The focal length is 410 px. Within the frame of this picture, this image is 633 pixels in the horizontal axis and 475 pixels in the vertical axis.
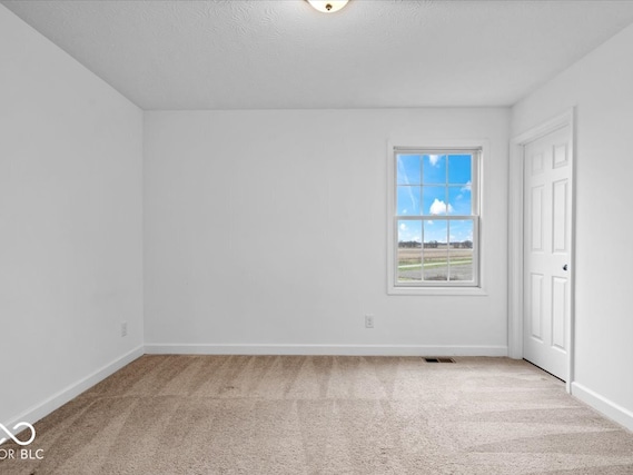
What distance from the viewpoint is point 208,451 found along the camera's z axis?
2361 mm

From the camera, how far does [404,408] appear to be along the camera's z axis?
9.77ft

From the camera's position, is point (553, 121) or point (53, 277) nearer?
point (53, 277)

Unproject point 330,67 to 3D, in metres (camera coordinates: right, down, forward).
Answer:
(0.12, -1.37, 3.31)

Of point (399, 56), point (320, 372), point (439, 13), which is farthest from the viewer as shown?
point (320, 372)

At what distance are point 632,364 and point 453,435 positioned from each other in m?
1.25

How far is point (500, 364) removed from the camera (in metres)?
4.06

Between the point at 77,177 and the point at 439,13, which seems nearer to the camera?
the point at 439,13

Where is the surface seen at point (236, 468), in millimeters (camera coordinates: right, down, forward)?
(-425, 1225, 2174)

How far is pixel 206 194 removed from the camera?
4.43m

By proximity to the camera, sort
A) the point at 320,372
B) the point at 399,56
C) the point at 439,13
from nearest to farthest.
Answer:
the point at 439,13
the point at 399,56
the point at 320,372

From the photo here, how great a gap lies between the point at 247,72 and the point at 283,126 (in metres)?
1.01

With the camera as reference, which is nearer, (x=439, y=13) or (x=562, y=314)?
(x=439, y=13)

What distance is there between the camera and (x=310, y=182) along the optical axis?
4406 millimetres

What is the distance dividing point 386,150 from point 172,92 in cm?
221

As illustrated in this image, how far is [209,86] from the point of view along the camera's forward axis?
3.73 meters

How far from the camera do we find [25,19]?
101 inches

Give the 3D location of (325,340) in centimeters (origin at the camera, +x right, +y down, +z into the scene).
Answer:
(9, 110, 439)

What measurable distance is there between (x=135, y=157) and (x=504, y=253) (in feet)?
13.1

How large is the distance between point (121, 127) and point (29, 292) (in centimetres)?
193

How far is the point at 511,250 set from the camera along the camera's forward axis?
430 centimetres

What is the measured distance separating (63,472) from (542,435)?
2.76 m

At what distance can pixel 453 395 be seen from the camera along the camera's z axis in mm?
3247
